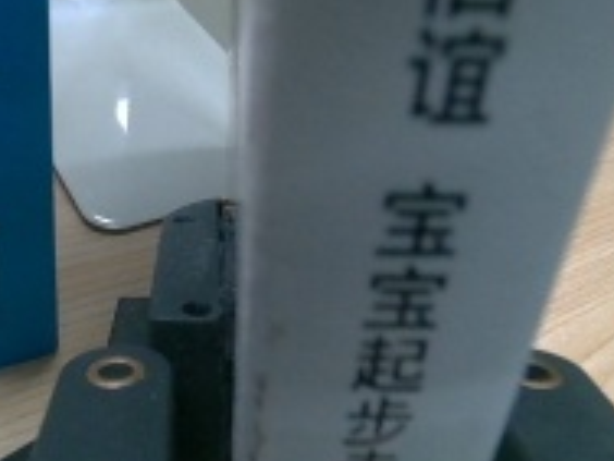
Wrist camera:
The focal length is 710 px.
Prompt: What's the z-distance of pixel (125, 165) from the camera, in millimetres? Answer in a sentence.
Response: From where the picture was taken, pixel (125, 165) is about 217 millimetres away.

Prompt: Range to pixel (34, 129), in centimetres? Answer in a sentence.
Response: Pixel (34, 129) is at a depth of 11.8 centimetres.

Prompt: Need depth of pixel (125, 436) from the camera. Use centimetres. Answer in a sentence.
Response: The z-distance from the camera to pixel (125, 436) is 6.2 centimetres.

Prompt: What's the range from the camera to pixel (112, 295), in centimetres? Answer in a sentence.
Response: The z-distance from the camera to pixel (112, 295) is 18.3 centimetres.

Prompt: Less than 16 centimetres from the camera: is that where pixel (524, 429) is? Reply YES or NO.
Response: YES.

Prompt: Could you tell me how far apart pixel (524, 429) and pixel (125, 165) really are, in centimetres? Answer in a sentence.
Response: distance from pixel (524, 429) to pixel (125, 165) is roughly 17.2 centimetres

